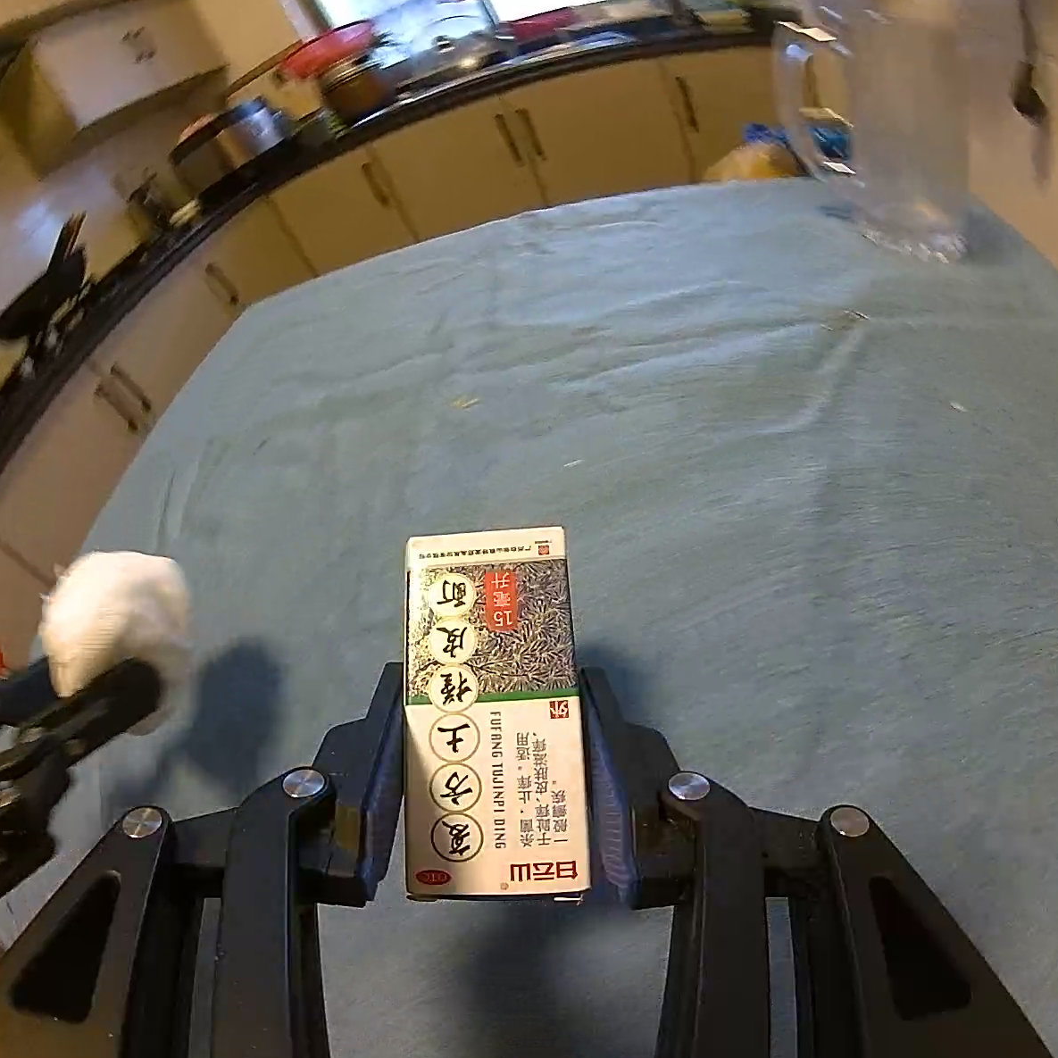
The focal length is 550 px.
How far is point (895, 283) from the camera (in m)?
0.210
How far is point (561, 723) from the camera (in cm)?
9.9
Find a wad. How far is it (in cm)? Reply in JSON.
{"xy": [115, 617], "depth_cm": 13.7}
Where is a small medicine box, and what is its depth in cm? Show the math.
Location: (494, 706)
Edges: (404, 715), (581, 712)
Span in the image = √((581 − 404)² + (715 − 712)²) = 177 px
Physical span ≈ 3.4 cm
Depth = focal length × physical span / span in the image = 550 × 3.4 / 177 = 10.6 cm
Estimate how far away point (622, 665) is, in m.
0.159
